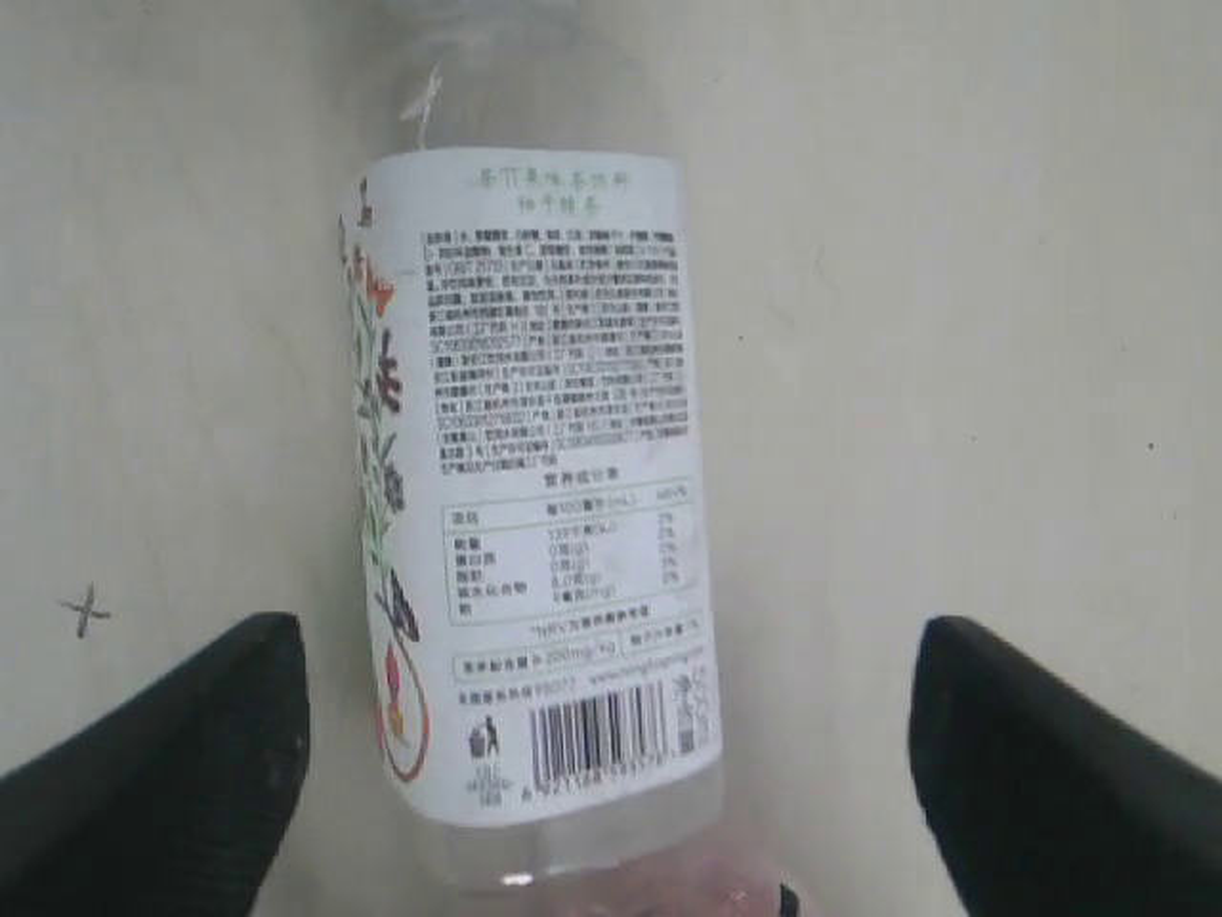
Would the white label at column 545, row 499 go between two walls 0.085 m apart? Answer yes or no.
Yes.
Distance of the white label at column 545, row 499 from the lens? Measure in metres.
0.153
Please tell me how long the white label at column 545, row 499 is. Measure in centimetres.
10.8
